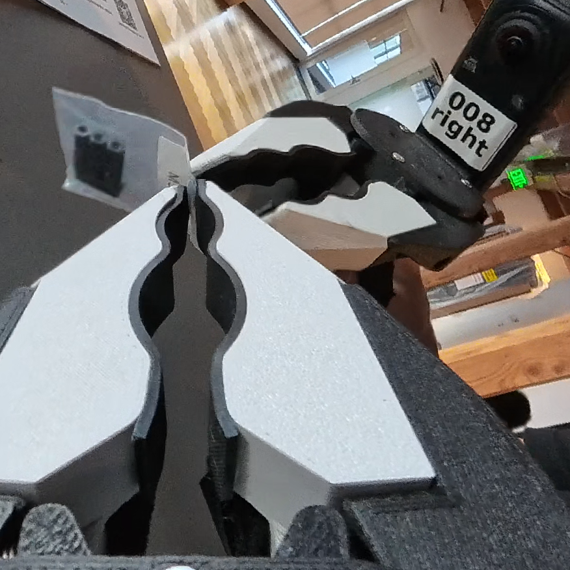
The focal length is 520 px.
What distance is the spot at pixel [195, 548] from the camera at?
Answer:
20.5 centimeters
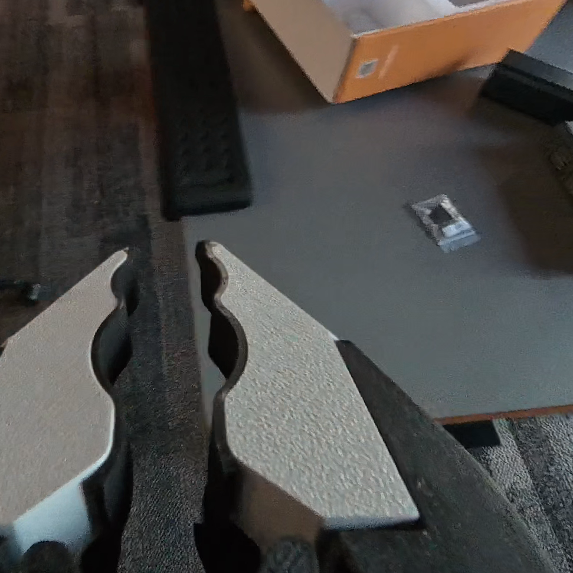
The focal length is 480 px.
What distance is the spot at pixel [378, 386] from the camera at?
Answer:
9.1 centimeters
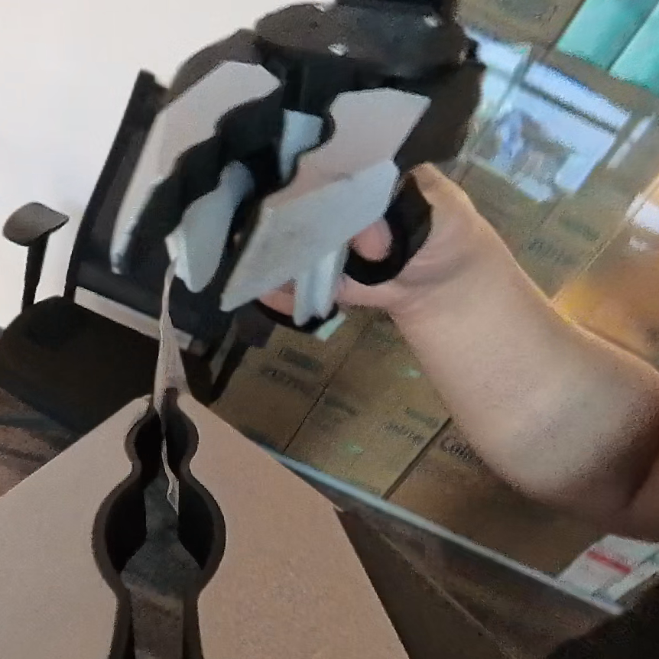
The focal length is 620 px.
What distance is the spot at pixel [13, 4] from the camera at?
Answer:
158.3 centimeters
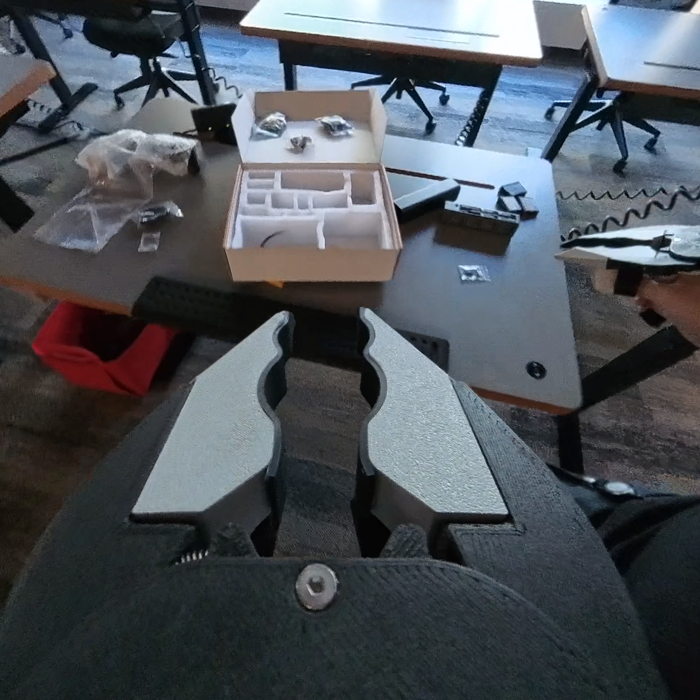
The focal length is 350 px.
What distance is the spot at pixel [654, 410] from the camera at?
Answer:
143.6 centimeters
